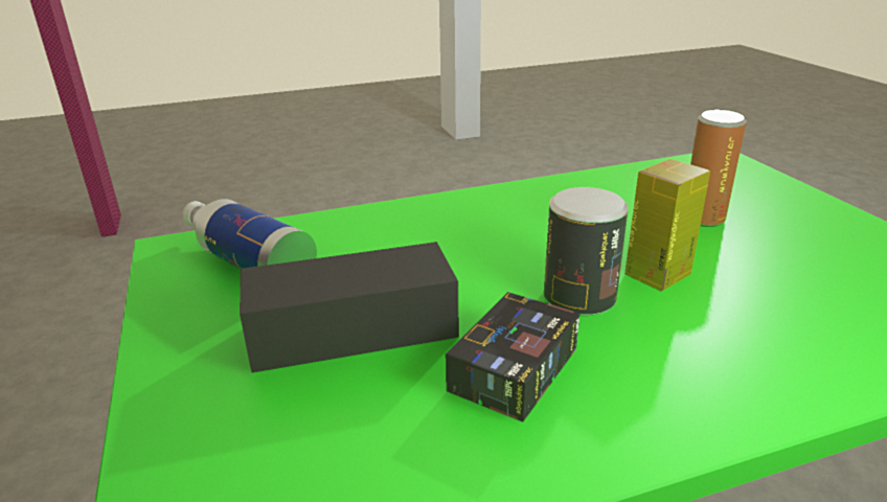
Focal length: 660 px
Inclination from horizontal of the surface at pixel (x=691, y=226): 90 degrees
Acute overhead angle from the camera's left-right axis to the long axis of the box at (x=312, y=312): 15 degrees
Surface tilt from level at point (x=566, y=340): 89 degrees
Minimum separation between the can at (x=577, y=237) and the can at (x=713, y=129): 19.7 cm
